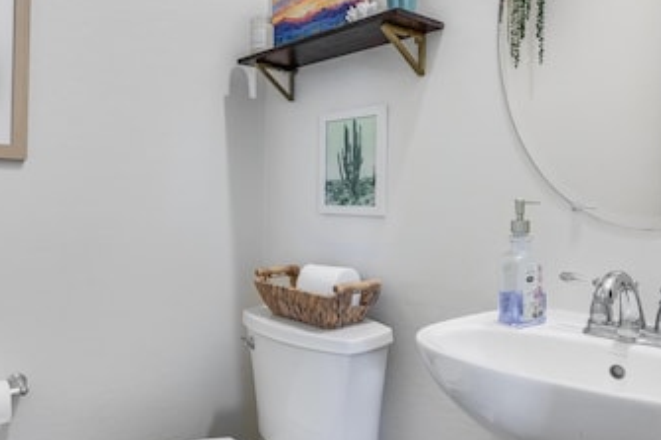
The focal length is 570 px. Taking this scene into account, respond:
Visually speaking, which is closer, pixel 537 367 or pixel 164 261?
pixel 537 367

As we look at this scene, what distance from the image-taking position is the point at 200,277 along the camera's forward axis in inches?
68.1

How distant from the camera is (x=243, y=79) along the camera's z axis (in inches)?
71.5

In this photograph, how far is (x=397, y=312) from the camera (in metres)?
1.50

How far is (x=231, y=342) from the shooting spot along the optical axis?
1.82 metres

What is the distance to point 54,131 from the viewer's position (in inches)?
55.6

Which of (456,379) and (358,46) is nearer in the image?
(456,379)

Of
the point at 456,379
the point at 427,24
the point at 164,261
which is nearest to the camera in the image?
the point at 456,379

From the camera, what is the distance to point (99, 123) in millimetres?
1497

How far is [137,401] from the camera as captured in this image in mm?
1595

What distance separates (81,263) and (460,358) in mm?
1037

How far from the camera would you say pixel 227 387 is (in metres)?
1.81

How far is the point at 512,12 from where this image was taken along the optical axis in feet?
4.19

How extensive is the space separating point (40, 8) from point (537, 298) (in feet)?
4.43

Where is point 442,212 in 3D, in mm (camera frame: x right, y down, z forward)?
(261, -20, 1401)

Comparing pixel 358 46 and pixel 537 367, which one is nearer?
pixel 537 367

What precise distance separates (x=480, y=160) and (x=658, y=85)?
1.19 feet

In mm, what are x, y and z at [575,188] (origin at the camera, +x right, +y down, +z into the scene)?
(476, -64, 1185)

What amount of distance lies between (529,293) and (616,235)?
0.62 feet

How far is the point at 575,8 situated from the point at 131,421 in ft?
4.93

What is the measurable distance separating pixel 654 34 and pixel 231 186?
46.0 inches

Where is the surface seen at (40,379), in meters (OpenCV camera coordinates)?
(-0.75, 0.41, 1.41)

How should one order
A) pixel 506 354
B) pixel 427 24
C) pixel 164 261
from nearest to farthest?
pixel 506 354 < pixel 427 24 < pixel 164 261
